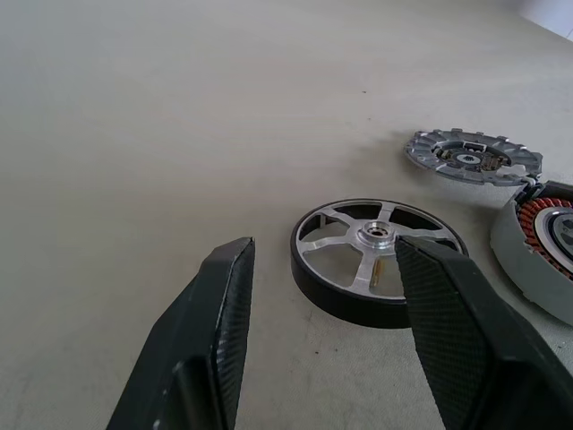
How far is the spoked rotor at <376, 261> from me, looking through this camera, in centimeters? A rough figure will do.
16 cm
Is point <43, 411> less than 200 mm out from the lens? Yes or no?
yes
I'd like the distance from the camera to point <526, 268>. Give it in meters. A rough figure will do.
0.18 m
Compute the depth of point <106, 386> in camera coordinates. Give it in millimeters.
134 mm
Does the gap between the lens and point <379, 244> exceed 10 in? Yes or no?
no
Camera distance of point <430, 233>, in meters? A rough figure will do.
0.18 m
